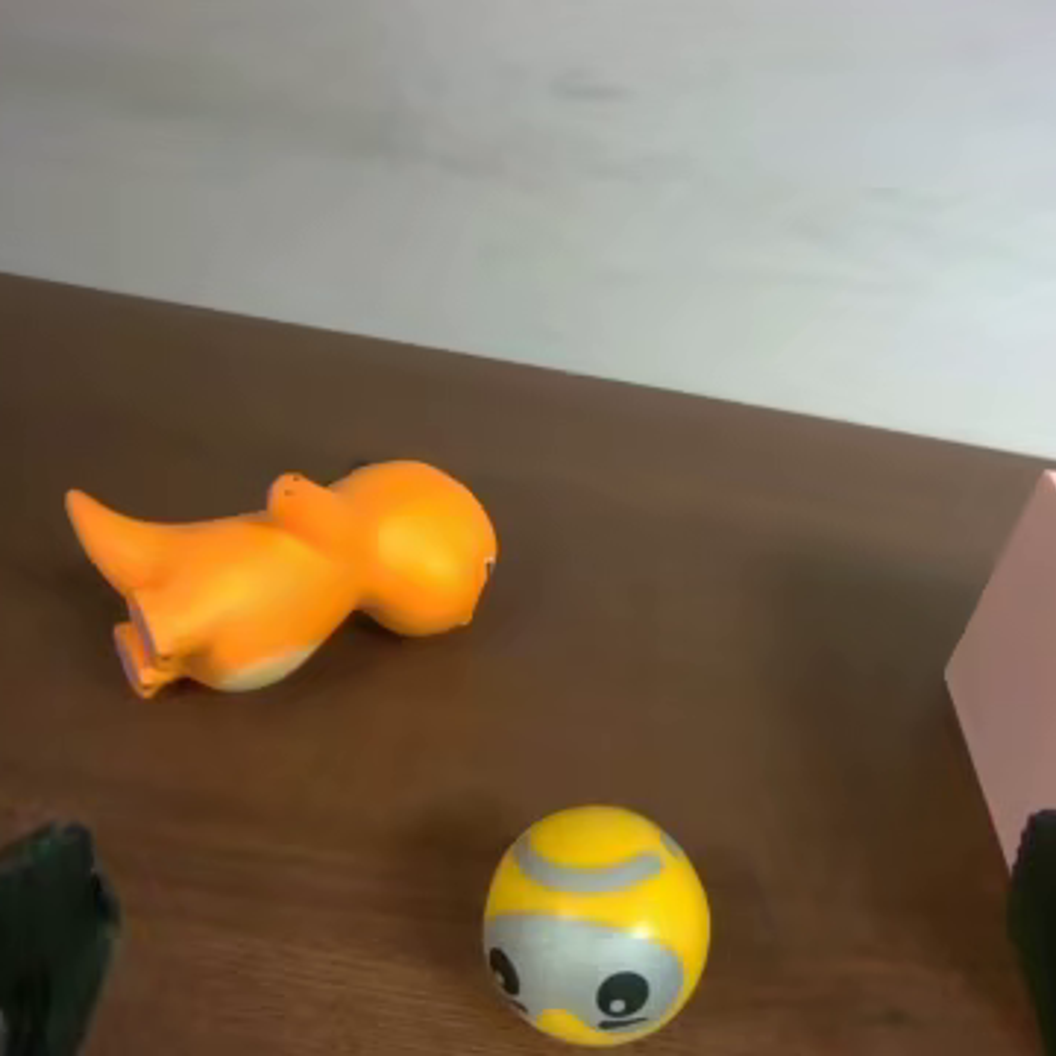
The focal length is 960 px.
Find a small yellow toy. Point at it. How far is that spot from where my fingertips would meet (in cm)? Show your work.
Where the fingertips would meet: at (558, 866), depth ≈ 9.5 cm
Small yellow toy: at (596, 922), depth ≈ 22.0 cm
Forward = object depth − fingertip depth = 22.0 − 9.5 = 12.5 cm
Right of the fingertips ≈ 0.8 cm
Down from the fingertips ≈ 5.7 cm
Straight-line distance = √(forward² + right² + down²) = √(12.5² + 0.8² + 5.7²) = 13.8 cm
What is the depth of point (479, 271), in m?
0.600
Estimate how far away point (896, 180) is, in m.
0.550
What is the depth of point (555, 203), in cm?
57.5
